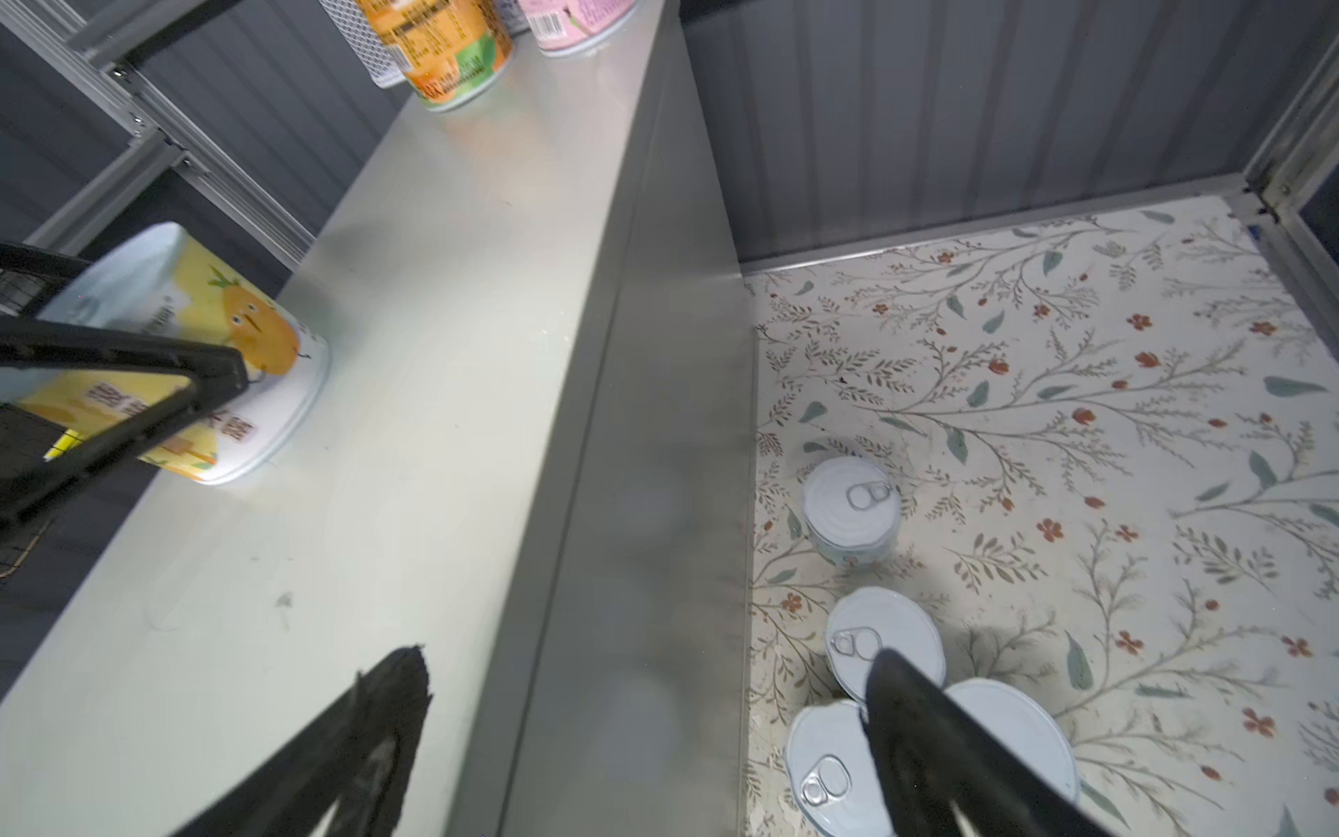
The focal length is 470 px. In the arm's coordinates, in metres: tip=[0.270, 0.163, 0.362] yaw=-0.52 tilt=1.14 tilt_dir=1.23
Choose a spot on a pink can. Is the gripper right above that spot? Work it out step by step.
Pink can: pixel (574, 27)
Going straight down, the gripper lands at: (796, 745)
Gap right in the image ≈ -0.030 m
Gap up in the image ≈ 0.315 m
Image right, in the arm's axes = (cos(yaw), sin(yaw)) = (cos(-0.52), sin(-0.52)) = (0.868, -0.497)
Image up, in the arm's axes = (-sin(yaw), cos(yaw)) = (0.497, 0.868)
Move = gap right * image right + gap up * image up = -0.030 * (0.868, -0.497) + 0.315 * (0.497, 0.868) = (0.131, 0.288) m
Target = tip + move = (0.270, 0.163) + (0.131, 0.288) = (0.401, 0.451) m
Distance to move = sqrt(0.131^2 + 0.288^2) = 0.316 m
Lined up (within 0.02 m)? 0.316 >= 0.02, so no
